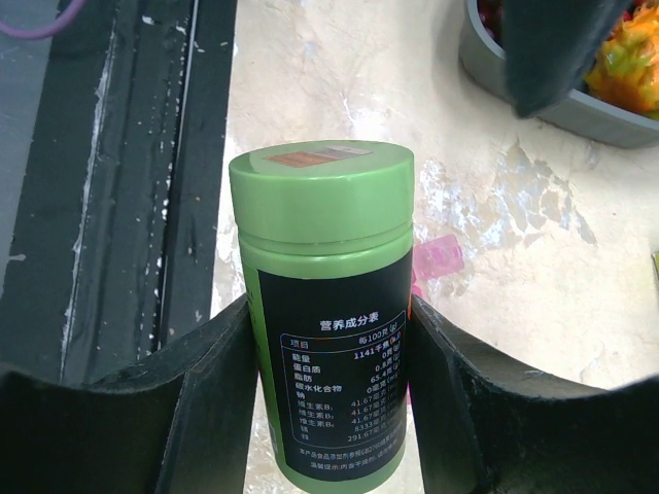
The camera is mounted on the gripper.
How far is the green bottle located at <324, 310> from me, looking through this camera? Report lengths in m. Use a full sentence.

In this image, the depth of the green bottle located at <324, 310> is roughly 0.100 metres.

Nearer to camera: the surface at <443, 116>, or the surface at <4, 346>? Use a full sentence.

Of the surface at <4, 346> and the surface at <443, 116>, the one nearer the lens is the surface at <4, 346>.

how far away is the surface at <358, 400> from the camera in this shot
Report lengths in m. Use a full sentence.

The surface at <358, 400> lies at roughly 0.113 metres from the camera.

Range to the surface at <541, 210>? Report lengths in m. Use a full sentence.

From the lens, the surface at <541, 210> is about 0.367 metres away.

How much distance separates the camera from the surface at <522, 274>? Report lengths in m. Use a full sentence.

Seen from the camera, the surface at <522, 274> lies at a depth of 0.353 metres.

